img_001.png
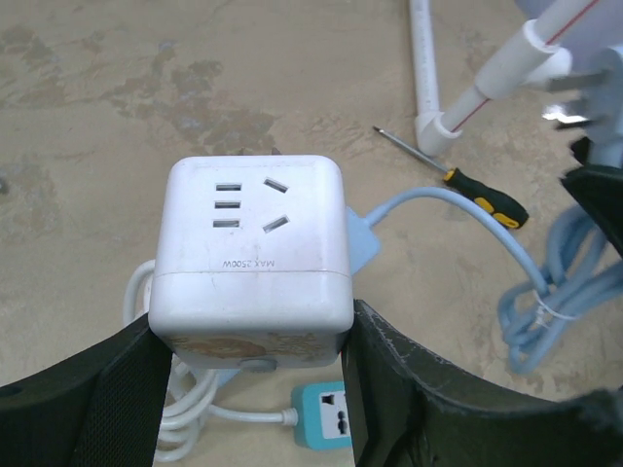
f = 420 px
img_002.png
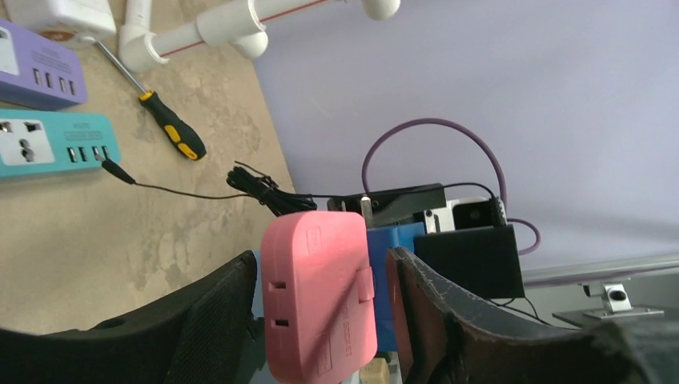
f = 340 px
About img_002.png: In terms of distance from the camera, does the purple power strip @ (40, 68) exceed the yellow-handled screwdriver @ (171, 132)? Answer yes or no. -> no
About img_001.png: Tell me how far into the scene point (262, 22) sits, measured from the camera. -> 19.5 inches
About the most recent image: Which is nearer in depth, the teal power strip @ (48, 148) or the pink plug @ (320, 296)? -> the pink plug
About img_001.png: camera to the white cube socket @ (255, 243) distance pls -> 4.5 inches
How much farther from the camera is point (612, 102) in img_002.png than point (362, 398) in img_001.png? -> 20.7 inches
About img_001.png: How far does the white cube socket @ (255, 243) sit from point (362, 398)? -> 2.0 inches
